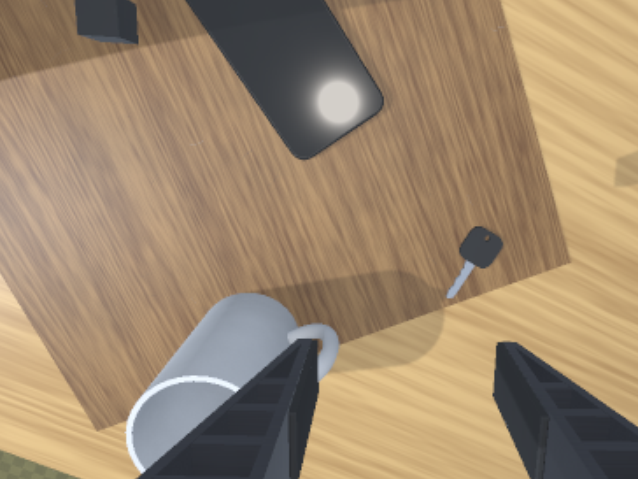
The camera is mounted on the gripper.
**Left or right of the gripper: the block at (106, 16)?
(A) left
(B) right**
(A)

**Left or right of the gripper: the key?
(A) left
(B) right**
(B)

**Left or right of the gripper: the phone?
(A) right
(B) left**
(B)

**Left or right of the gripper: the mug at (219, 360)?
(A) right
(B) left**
(B)

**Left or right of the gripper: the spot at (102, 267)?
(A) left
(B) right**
(A)

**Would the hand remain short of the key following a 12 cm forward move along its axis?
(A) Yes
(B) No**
(A)

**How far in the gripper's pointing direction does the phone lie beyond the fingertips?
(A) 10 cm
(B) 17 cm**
(B)

